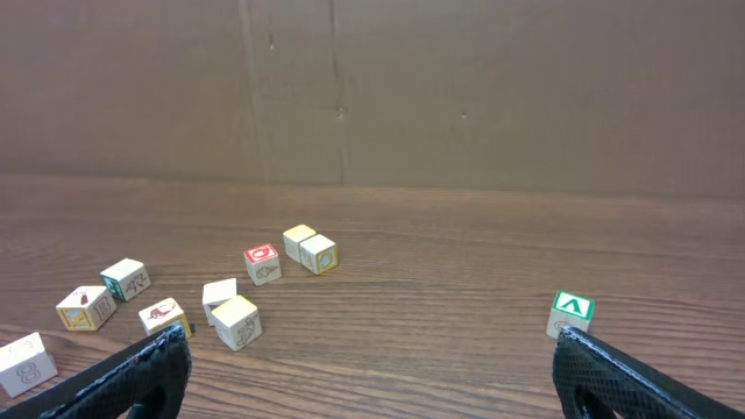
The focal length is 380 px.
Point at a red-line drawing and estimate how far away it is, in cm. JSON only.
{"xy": [164, 309], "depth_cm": 33.9}
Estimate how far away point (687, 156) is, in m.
0.53
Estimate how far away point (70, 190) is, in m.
0.69
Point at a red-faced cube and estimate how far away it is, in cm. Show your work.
Location: (262, 256)
Endpoints: (257, 247), (269, 281)
Size in pixels = sqrt((269 - 257)^2 + (281 - 247)^2) = 36 px
Real size: about 4.0 cm
Depth = focal length * real size / size in pixels = 380 * 4.0 / 36 = 42.2 cm
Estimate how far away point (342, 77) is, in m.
0.58
